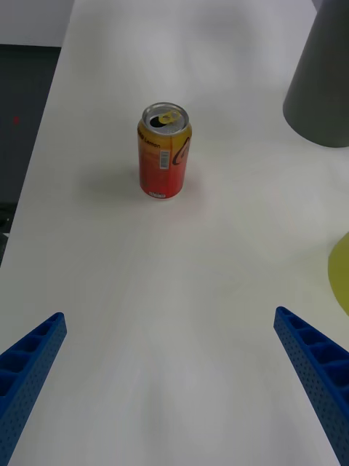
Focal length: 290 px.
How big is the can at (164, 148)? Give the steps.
Physical size ≈ 12.7 cm
Edge pixels: (164, 102), (164, 198)
Size in the image = 198 − 102 = 96 px
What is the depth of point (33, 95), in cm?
182.2
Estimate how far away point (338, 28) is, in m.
0.376
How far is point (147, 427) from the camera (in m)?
0.285
